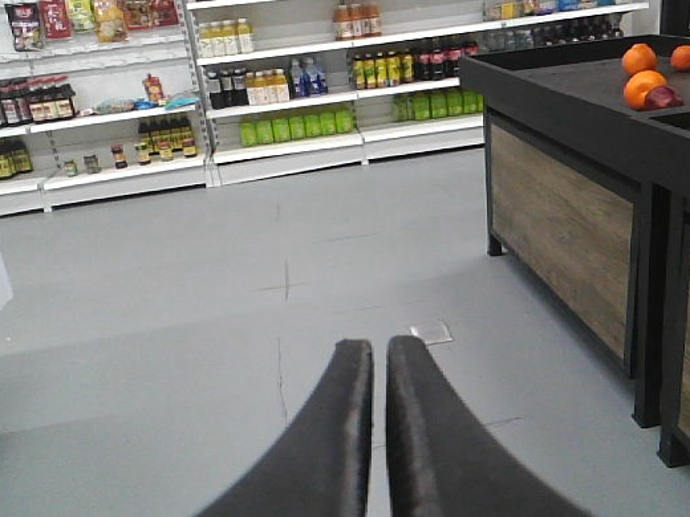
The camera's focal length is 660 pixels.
Question: What's the range from the camera to the fruit stand seen at (573, 204)?
Answer: Roughly 1.68 m from the viewpoint.

Question: Work out how far point (108, 98) is from the camera's viewpoint.
Answer: Approximately 4.07 m.

Question: How far from the fruit stand seen at (573, 204) is point (73, 11)?
Answer: roughly 3.32 m

Question: how far away is point (73, 11) from the camera in this shot
Answer: Estimated at 3.84 m.

